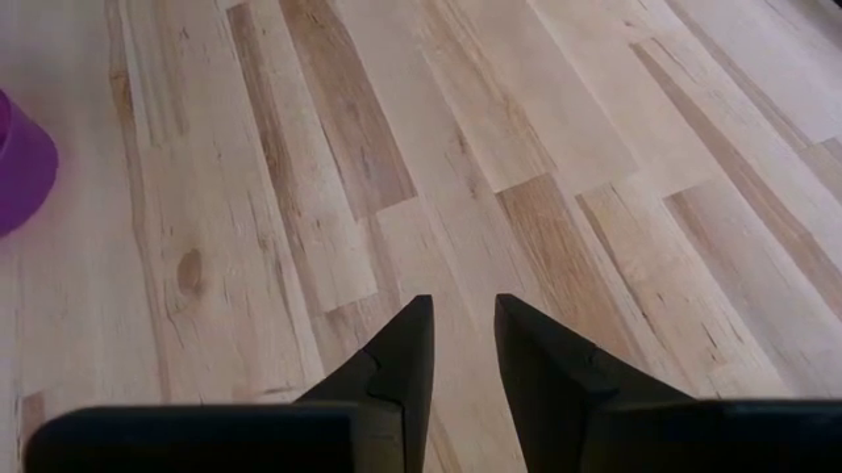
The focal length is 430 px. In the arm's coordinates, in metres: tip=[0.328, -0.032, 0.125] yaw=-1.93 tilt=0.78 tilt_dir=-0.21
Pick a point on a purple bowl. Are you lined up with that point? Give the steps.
Purple bowl: pixel (28, 149)
Spot straight below the gripper: (485, 371)
Offset right in the picture ≈ -0.302 m
Offset up in the picture ≈ 0.145 m
Picture right, in the arm's axes = (cos(yaw), sin(yaw)) = (cos(-1.93), sin(-1.93)) = (-0.352, -0.936)
Picture up, in the arm's axes = (-sin(yaw), cos(yaw)) = (0.936, -0.352)
Move = offset right × picture right + offset up × picture up = -0.302 × (-0.352, -0.936) + 0.145 × (0.936, -0.352) = (0.242, 0.232) m
Target = tip + move = (0.328, -0.032) + (0.242, 0.232) = (0.570, 0.200) m
Distance to move = √(0.242² + 0.232²) = 0.335 m
Lined up (within 0.02 m)? 0.335 ≥ 0.02, so no
